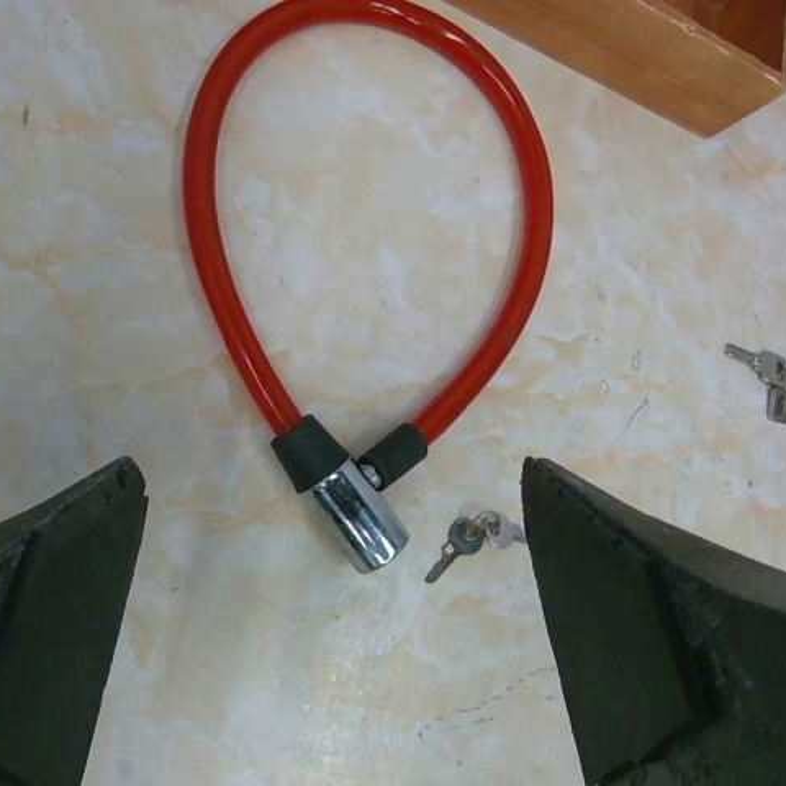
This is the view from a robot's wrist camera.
Give the horizontal offset in the image from the fingertips to the silver key at (768, 364).
=> right: 232 mm
Work out how far the silver key at (768, 364) is from the camera's viewpoint.
=> 339 mm
